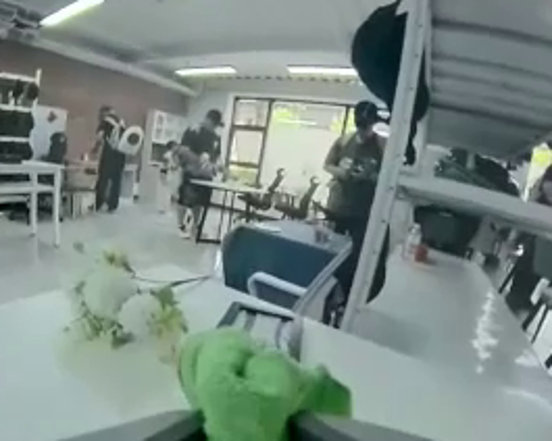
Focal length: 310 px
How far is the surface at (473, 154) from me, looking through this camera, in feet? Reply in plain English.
From the lens, the surface at (473, 154) is about 4.2 ft away.
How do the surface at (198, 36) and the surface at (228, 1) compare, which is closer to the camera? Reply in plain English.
Checking the surface at (198, 36) against the surface at (228, 1), the one with less depth is the surface at (228, 1).
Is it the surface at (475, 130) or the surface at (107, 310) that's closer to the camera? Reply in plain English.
The surface at (475, 130) and the surface at (107, 310) differ in depth, and the closer of them is the surface at (107, 310).
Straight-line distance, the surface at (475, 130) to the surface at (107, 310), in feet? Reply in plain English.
Measured in 3D, the distance from the surface at (475, 130) to the surface at (107, 310) is 5.8 ft.
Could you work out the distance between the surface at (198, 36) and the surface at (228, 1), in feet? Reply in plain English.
The vector from the surface at (198, 36) to the surface at (228, 1) has a length of 3.8 ft.
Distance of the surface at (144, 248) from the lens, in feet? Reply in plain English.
The camera is separated from the surface at (144, 248) by 10.1 ft.
